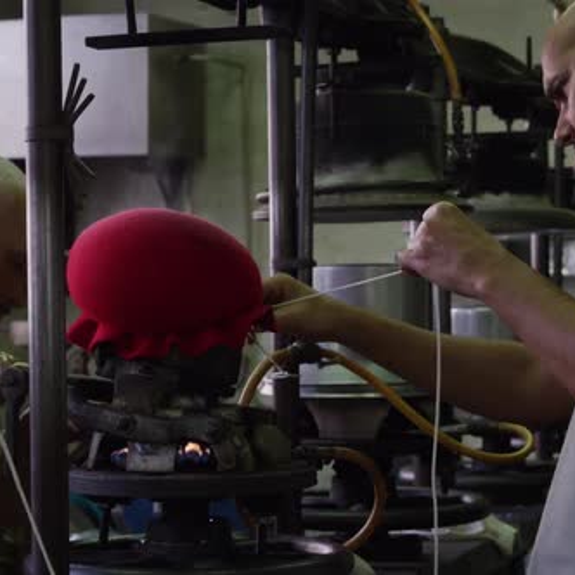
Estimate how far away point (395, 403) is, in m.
1.711
